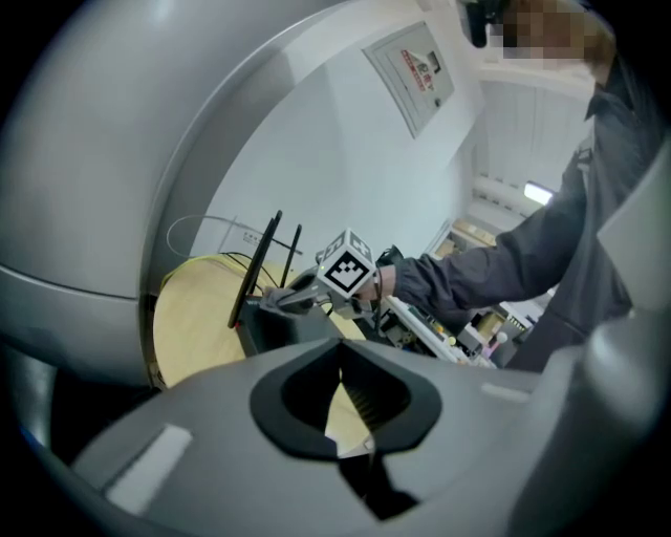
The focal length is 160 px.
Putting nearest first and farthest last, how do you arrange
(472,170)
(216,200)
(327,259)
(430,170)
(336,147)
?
(327,259), (216,200), (336,147), (430,170), (472,170)

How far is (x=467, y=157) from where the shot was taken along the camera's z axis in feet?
4.708

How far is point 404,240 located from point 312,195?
109.9cm

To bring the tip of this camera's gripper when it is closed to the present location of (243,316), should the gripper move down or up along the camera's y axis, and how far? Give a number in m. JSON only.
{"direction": "down", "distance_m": 0.033}

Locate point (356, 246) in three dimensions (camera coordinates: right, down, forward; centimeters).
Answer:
(2.9, -2.9, 23.2)

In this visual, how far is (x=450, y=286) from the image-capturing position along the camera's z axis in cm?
25.7

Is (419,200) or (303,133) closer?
(303,133)

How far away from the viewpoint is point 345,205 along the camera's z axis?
66.1 centimetres

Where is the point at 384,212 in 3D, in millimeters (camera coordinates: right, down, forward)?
(249, -290, 803)

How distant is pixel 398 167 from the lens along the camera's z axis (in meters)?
0.690

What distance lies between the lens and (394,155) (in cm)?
64.1

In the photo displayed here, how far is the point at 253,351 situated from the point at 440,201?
1985mm

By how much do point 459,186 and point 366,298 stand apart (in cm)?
225.7

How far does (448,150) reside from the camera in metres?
0.801

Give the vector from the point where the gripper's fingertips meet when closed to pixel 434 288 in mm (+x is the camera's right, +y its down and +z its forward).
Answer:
(170, -12, 152)

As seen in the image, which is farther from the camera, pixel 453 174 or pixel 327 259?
pixel 453 174

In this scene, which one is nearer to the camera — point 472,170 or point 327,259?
point 327,259

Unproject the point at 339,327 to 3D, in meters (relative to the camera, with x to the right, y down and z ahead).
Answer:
(0.005, 0.200, 0.496)

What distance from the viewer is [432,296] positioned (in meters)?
0.269

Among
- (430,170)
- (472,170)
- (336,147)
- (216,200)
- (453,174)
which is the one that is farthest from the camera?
(472,170)

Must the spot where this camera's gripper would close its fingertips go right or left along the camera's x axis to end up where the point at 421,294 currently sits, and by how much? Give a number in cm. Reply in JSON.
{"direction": "right", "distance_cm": 14.8}

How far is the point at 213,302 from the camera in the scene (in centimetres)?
26.5

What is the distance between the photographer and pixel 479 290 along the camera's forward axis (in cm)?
23.4

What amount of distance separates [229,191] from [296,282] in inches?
15.10

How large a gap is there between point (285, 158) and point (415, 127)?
686 mm

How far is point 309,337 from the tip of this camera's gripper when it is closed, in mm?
235

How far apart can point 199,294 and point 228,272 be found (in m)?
0.125
